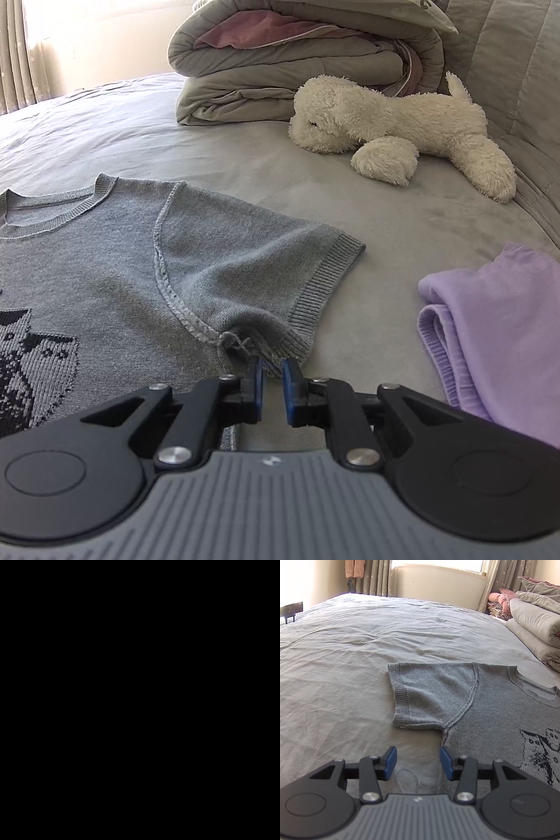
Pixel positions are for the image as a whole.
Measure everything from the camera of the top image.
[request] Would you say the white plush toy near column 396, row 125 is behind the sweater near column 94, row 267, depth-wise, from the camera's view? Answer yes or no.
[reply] yes
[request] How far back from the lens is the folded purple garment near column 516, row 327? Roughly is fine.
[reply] 18 cm
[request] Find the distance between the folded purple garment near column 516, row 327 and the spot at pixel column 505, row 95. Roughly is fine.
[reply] 45 cm
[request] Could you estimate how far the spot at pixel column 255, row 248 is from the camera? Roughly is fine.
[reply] 26 cm
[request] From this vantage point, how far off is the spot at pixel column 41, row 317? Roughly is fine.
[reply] 19 cm
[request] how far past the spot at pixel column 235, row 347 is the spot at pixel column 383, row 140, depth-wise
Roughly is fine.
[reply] 17 cm
